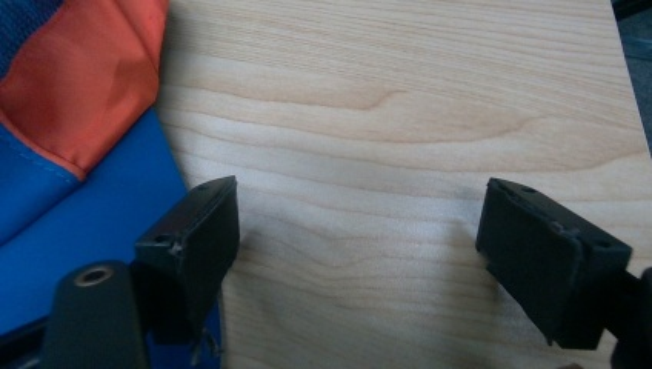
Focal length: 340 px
**Question:** What's the distance to the cap at [69, 139] from the camera position?
**Answer:** 12.0 centimeters

**Question:** Guess how far the spot at pixel [432, 196] is from the lens.
**Answer:** 12.1 centimeters

**Question:** Quick one: depth of the spot at pixel [283, 111]?
**Answer:** 13.9 centimeters

**Question:** Distance of the spot at pixel [512, 263] from the lens?
**Answer:** 7.9 centimeters

**Question:** Less than 16 centimeters from the camera: is that where the spot at pixel [428, 283] is? Write 1 for yes and 0 for no.
**Answer:** 1

**Question:** How much distance separates the camera from the spot at pixel [188, 172]?
**Answer:** 12.6 centimeters

**Question:** Estimate the true distance between the spot at pixel [512, 263] and the cap at [69, 139].
**Answer:** 14.7 centimeters

**Question:** Depth of the spot at pixel [154, 26] from the viewer?
**Answer:** 13.3 centimeters

